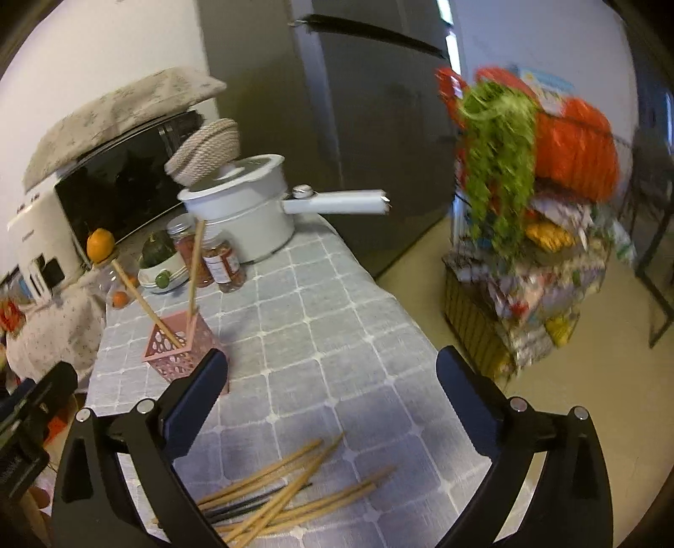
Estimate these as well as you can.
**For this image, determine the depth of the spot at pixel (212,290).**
48.3 cm

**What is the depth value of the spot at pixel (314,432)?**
24.7 cm

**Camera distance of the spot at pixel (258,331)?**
38.3 cm

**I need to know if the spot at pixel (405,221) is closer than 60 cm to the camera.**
nope

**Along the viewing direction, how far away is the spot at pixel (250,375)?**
32.1 cm

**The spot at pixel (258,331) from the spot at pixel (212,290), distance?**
17.2 cm

